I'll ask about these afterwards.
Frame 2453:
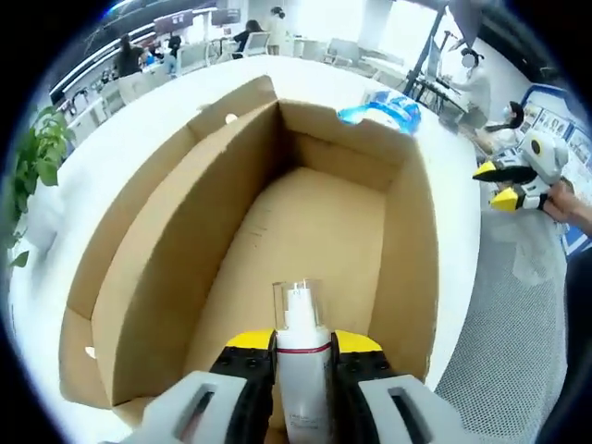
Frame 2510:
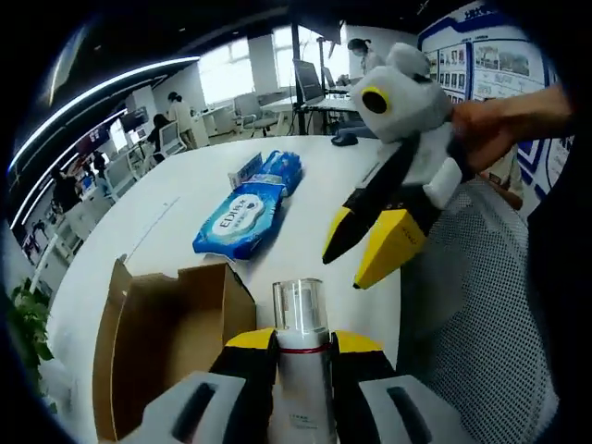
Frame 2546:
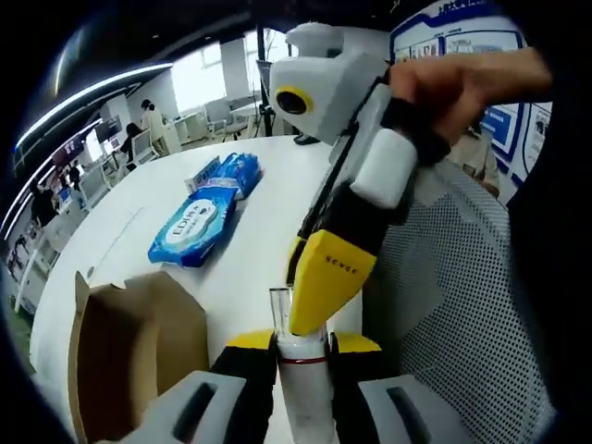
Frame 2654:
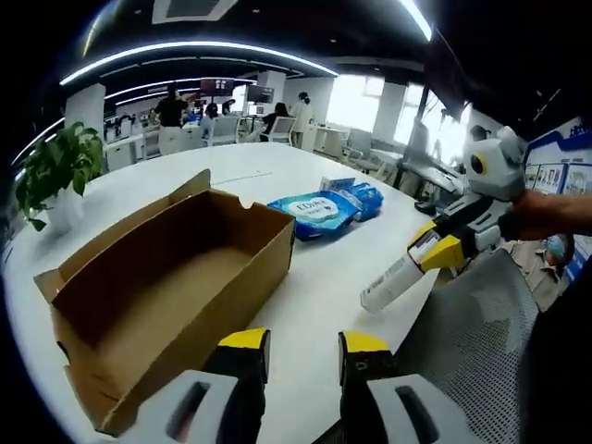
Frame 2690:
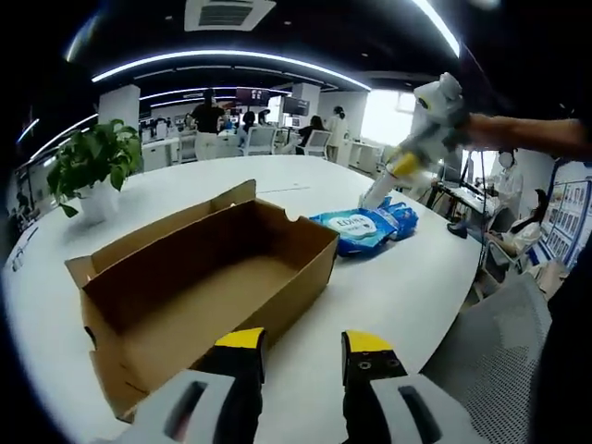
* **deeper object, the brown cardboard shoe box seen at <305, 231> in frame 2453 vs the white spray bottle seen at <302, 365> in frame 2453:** The brown cardboard shoe box.
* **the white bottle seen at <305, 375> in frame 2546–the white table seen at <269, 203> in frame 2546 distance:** 31.1cm.
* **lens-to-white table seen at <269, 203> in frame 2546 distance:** 35.5cm.
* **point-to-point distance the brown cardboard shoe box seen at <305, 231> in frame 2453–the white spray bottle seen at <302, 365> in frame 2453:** 13.1cm.
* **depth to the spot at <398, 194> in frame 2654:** 69.2cm.
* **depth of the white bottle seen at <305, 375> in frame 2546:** 8.6cm.
